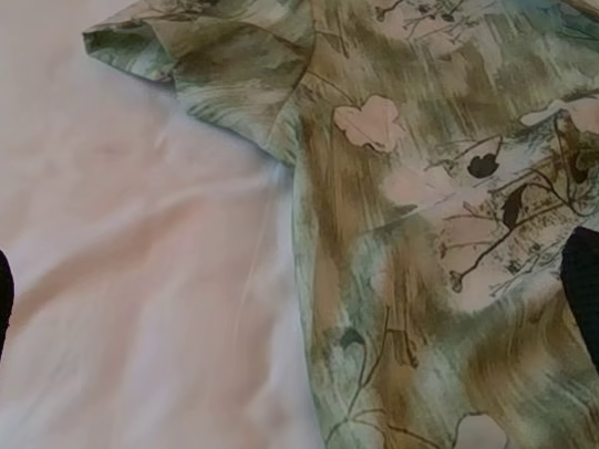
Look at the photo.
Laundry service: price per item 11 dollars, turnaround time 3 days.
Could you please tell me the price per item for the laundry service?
11 dollars
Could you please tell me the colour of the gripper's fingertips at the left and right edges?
The gripper's fingertips are black.
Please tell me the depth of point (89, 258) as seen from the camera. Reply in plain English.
From the viewpoint of this photo, point (89, 258) is 34.7 cm away.
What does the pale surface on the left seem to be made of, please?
It seems to be made of soft fabric, like a sheet.
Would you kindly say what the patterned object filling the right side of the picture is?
It appears to be a short-sleeved shirt.
